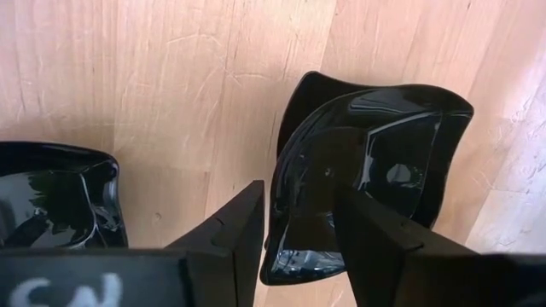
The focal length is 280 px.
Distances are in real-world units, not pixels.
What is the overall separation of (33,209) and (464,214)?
254 millimetres

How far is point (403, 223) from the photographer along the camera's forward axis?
2.87 inches

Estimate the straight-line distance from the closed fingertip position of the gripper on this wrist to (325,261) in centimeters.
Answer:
3.6

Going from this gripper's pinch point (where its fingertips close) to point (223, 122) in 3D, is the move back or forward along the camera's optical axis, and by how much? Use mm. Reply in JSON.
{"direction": "forward", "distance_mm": 32}

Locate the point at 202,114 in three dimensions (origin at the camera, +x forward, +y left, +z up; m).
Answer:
(0.137, 0.035, 0.020)

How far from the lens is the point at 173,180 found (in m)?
0.146

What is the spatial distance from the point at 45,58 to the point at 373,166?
0.150m

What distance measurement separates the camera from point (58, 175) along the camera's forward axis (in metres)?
0.121

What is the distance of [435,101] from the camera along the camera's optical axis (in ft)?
0.401

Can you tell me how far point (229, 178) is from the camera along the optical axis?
152mm

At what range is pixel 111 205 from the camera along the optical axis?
0.122 metres

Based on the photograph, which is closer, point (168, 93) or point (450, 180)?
point (168, 93)

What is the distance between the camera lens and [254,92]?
0.455 feet

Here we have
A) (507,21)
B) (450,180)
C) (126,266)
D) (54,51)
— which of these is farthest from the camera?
(450,180)

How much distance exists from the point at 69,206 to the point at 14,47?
0.233ft

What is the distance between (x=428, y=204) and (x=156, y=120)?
0.139 metres

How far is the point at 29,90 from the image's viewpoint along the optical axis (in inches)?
4.73

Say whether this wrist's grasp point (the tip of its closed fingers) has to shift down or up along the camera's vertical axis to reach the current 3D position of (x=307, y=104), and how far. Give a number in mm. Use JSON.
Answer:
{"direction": "up", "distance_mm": 43}

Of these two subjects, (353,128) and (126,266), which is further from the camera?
(353,128)

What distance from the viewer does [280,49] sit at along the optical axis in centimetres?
13.4

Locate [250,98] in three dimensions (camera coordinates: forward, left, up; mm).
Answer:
(139, 11, 28)

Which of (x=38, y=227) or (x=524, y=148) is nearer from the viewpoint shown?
(x=38, y=227)

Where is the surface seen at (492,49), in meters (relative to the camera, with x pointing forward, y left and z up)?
(0.155, -0.124, 0.059)

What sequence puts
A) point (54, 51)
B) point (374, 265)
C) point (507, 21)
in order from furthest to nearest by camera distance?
1. point (507, 21)
2. point (54, 51)
3. point (374, 265)

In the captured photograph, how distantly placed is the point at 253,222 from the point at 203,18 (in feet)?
0.311

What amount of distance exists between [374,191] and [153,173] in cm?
11.1

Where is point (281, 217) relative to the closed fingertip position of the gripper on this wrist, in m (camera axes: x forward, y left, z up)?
(0.007, 0.007, -0.008)
